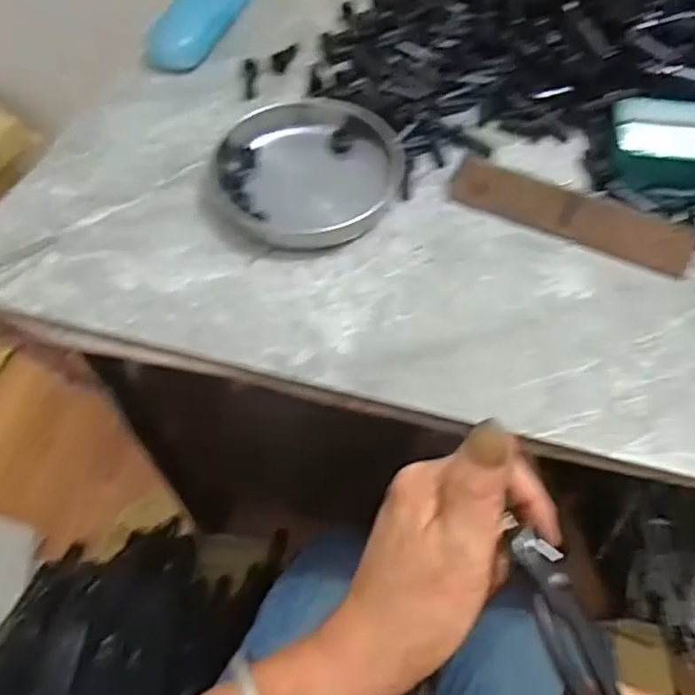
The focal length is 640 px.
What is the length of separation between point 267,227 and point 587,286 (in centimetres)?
23.4

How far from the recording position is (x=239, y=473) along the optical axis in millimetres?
967

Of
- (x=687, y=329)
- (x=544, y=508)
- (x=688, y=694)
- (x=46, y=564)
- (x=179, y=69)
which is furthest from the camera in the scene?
(x=46, y=564)

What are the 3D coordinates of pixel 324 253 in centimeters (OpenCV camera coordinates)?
(-1.6, -6.8, 46.1)

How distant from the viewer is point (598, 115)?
1.681ft

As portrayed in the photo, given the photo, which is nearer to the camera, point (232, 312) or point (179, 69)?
point (232, 312)

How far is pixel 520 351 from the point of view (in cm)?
42.2

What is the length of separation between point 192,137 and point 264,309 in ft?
0.653

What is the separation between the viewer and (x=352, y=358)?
1.365ft

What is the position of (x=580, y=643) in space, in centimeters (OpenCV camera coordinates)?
(9.7, 12.3, 26.9)

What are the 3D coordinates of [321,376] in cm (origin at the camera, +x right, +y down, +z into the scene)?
(-1.6, 1.8, 40.8)

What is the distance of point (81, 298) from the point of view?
1.458ft

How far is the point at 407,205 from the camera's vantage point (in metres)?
0.489

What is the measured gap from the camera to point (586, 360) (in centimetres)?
41.4

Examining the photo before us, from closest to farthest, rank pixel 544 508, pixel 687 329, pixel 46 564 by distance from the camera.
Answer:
pixel 544 508, pixel 687 329, pixel 46 564

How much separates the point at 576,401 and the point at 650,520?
2.664 feet

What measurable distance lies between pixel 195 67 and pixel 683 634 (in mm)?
1029

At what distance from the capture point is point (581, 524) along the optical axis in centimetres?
112.8

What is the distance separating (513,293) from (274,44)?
362 millimetres

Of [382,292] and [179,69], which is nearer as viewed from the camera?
[382,292]

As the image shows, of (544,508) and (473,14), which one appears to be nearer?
(544,508)

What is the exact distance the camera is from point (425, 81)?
0.557 meters

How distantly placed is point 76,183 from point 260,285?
185 mm
